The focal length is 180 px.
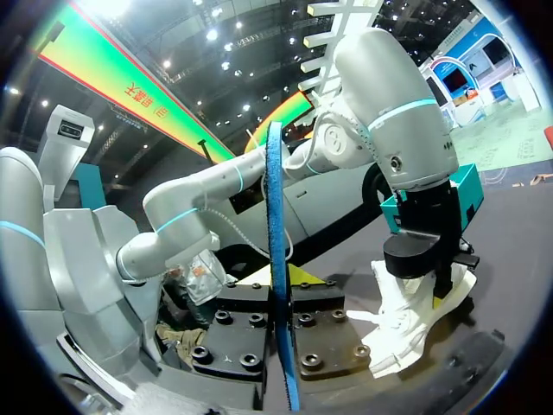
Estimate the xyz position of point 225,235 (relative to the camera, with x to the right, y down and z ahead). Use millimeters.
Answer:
(-870, 575, 2754)

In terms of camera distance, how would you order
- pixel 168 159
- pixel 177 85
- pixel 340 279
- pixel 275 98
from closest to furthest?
pixel 340 279 → pixel 177 85 → pixel 168 159 → pixel 275 98

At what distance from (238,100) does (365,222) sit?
588.1 cm

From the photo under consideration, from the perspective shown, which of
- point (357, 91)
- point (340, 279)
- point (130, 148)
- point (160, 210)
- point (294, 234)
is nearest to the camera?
point (357, 91)

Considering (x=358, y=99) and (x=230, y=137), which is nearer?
(x=358, y=99)

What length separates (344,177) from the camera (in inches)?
104.67

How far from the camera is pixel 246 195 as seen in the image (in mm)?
2802

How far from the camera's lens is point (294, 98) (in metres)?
6.368

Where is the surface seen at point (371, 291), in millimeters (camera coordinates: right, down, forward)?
(274, 278, 448)

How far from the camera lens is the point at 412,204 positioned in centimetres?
16.8

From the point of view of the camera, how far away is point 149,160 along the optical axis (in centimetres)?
530.0

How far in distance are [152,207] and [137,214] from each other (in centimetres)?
651.0

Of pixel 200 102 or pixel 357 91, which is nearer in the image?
pixel 357 91

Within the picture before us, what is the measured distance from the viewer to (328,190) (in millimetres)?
2656

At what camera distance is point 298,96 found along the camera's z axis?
249.90 inches

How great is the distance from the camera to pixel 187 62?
11.538 feet

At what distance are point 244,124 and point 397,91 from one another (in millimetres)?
7196

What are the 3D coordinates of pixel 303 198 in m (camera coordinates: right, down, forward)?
(0.338, -0.009, 2.659)

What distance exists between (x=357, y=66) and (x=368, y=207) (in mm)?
2828

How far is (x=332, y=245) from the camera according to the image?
265.2cm

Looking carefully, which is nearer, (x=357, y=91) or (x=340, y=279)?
(x=357, y=91)

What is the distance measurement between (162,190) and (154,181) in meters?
6.761

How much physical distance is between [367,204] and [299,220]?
1.113 metres
